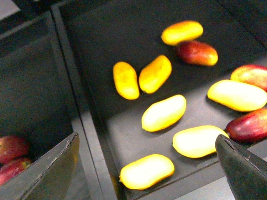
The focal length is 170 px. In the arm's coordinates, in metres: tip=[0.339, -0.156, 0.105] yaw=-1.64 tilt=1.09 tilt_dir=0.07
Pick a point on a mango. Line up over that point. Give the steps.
Mango: at (163, 112)
Where the gripper would land: (169, 182)
Error right in the picture ≈ 0.001 m
Error up in the picture ≈ 0.146 m
Picture right, in the arm's axes = (cos(yaw), sin(yaw)) = (cos(-1.64), sin(-1.64)) = (-0.069, -0.998)
Picture up, in the arm's axes = (-sin(yaw), cos(yaw)) = (0.998, -0.069)
Move = error right × picture right + error up × picture up = 0.001 × (-0.069, -0.998) + 0.146 × (0.998, -0.069) = (0.146, -0.011) m
Target = tip + move = (0.339, -0.156) + (0.146, -0.011) = (0.485, -0.167) m
Length of the move = √(0.146² + (-0.011)²) = 0.146 m
Lined up already (within 0.02 m)? 0.146 ≥ 0.02, so no
